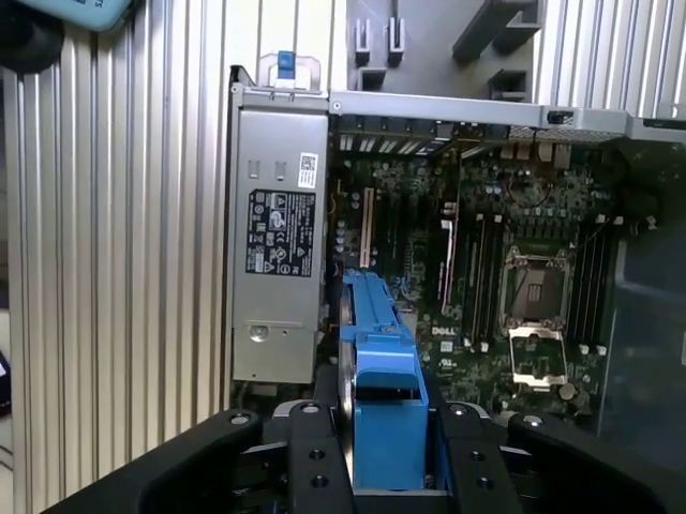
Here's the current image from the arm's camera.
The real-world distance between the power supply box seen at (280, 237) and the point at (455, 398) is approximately 0.305 m.
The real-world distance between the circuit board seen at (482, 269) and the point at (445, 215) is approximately 0.102 m.
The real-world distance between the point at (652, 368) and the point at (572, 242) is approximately 0.149 m.
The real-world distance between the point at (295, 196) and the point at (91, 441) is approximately 0.423 m.
